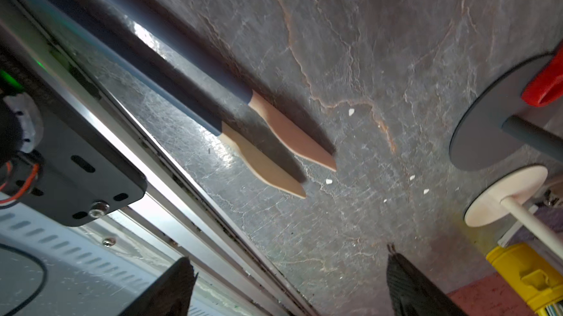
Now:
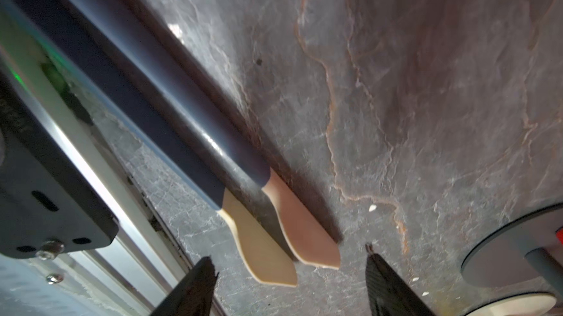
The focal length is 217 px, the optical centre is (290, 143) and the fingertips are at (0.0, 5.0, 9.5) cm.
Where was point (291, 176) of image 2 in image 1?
[273, 97]
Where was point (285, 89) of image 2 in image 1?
[243, 12]
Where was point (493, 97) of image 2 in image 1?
out of view
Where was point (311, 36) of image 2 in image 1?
out of view
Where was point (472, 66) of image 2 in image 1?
out of view
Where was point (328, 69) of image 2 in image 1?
out of view
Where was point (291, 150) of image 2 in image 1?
[266, 71]
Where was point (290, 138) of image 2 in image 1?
[261, 59]
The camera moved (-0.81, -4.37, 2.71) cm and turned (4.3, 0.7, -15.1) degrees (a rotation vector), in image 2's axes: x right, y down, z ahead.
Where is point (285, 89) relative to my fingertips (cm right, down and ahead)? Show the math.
In image 1: (243, 12)
Lens distortion: small, but non-square pixels can throw off triangulation
Estimated depth ≈ 10.8 cm
Right of the camera = (x - centre x) * depth / focal length = (285 - 290) * 10.8 / 217 = -0.2 cm
Down from the camera = (y - centre y) * depth / focal length = (89 - 143) * 10.8 / 217 = -2.7 cm
From the fingertips = (right, down, depth) - fingertips = (-0.2, -2.7, 10.8) - (0.0, 5.0, 9.5) = (-0.2, -7.7, 1.3) cm
Between the fingers? no
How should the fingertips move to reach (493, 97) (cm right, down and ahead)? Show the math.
In image 1: out of view, so can't triangulate
Estimated depth ≈ 12.2 cm
Right of the camera = (x - centre x) * depth / focal length = (493 - 290) * 12.2 / 217 = 11.4 cm
Down from the camera = (y - centre y) * depth / focal length = (97 - 143) * 12.2 / 217 = -2.6 cm
From the fingertips = (right, down, depth) - fingertips = (11.4, -2.6, 12.2) - (0.0, 5.0, 9.5) = (11.4, -7.6, 2.7) cm
Between the fingers? no
